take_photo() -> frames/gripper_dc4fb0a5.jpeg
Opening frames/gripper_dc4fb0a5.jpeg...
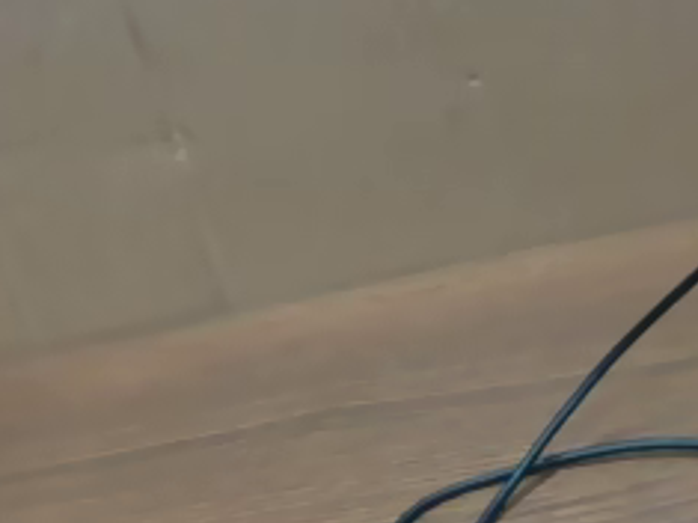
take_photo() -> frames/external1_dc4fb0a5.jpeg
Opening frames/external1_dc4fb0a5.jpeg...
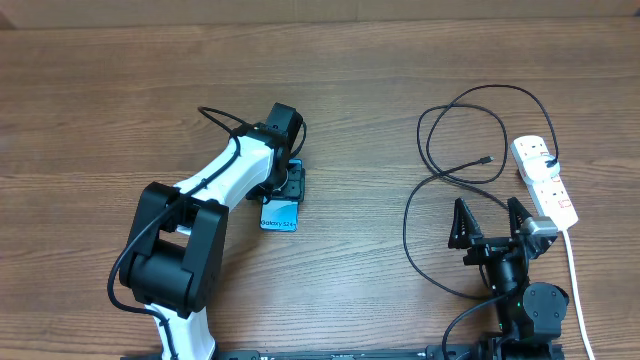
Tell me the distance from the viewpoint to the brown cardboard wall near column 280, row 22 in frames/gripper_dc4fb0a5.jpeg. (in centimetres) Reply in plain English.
58.9 cm or so.
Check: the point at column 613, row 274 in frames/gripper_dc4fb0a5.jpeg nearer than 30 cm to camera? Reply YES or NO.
NO.
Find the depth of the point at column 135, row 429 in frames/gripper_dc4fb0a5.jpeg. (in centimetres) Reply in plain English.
I'd say 54.1 cm.
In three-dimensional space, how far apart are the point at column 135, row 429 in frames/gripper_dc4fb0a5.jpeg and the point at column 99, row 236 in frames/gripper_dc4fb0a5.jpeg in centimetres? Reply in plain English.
~16.4 cm
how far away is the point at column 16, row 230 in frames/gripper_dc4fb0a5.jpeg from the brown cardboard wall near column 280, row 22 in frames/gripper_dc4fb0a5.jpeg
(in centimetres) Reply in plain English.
Roughly 23.2 cm in a straight line.
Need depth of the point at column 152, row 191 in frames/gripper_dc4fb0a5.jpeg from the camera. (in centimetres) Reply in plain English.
Roughly 63.6 cm from the viewpoint.
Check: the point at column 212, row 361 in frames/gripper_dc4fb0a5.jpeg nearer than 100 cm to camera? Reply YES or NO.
YES.
